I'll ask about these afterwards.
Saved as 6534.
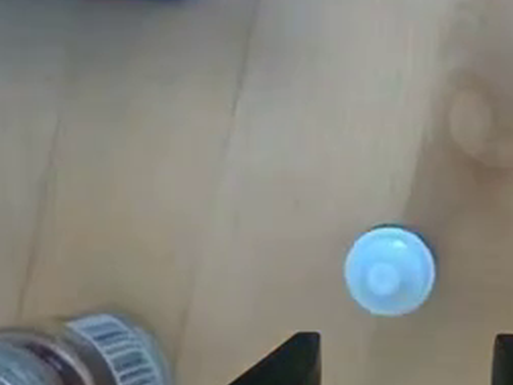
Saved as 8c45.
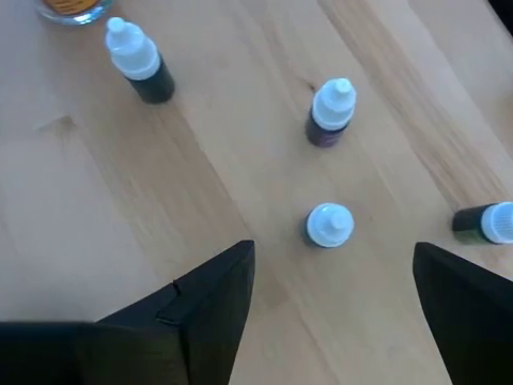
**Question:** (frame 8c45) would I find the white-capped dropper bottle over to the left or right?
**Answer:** left

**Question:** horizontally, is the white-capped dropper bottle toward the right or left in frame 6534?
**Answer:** right

